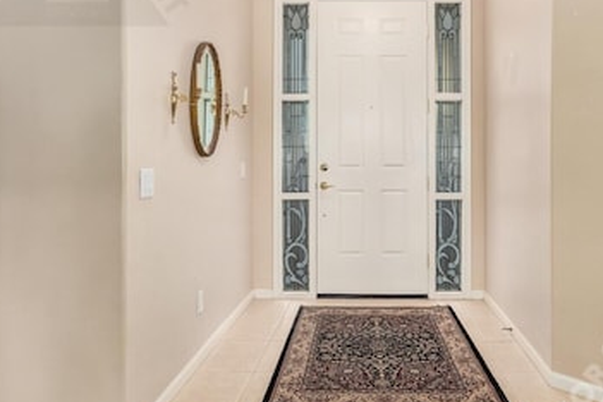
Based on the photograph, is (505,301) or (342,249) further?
(342,249)

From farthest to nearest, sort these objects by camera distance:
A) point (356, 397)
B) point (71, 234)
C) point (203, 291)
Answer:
point (203, 291) > point (356, 397) > point (71, 234)

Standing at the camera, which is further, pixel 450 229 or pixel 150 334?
pixel 450 229

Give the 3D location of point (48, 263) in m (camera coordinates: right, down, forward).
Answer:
(-0.93, 0.23, 2.37)

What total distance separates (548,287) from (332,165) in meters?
2.19

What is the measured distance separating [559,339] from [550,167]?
0.82 metres

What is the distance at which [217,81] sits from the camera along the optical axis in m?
3.46

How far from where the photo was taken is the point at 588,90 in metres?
2.56

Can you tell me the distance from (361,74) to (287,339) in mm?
2095

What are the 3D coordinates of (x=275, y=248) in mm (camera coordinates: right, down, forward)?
(-184, 362, 4740)

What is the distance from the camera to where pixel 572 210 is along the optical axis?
2.65 m

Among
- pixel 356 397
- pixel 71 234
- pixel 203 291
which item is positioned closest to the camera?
pixel 71 234

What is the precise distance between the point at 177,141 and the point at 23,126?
0.71m

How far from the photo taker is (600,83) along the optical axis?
8.26 ft

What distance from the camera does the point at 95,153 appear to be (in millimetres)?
2315

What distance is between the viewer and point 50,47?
2.31 m

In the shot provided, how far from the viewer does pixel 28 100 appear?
91.7 inches

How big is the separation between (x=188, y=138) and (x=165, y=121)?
0.33m

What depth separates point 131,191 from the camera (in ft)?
7.80

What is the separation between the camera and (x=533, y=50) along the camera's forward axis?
9.85ft

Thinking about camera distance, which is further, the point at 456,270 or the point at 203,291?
the point at 456,270

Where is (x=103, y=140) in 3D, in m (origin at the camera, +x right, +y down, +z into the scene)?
(-0.72, -0.23, 2.31)

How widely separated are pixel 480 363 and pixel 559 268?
739mm
